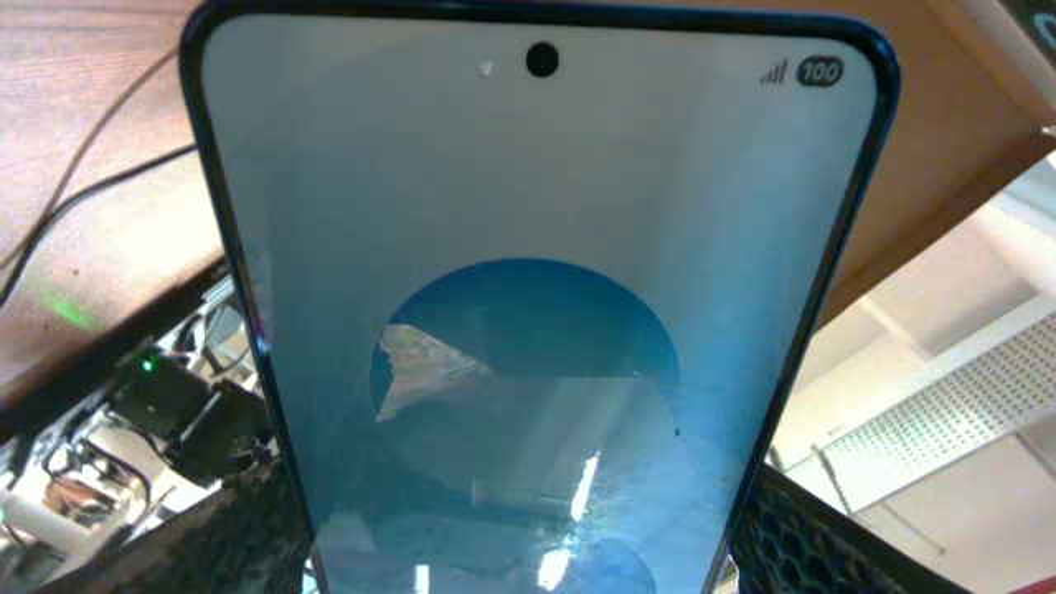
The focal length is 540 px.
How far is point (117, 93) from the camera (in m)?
0.264
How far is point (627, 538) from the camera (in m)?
0.101
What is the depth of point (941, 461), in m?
2.613
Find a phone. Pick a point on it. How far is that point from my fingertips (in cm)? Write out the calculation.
Where the fingertips would meet: at (523, 487), depth ~ 9.5 cm
Phone: at (528, 297), depth ~ 7.7 cm
Ahead = object depth - fingertip depth = 7.7 - 9.5 = -1.8 cm
Right of the fingertips ~ 0.1 cm
Down from the fingertips ~ -3.4 cm
Straight-line distance = sqrt(ahead**2 + right**2 + down**2) = sqrt((-1.8)**2 + 0.1**2 + (-3.4)**2) = 3.8 cm
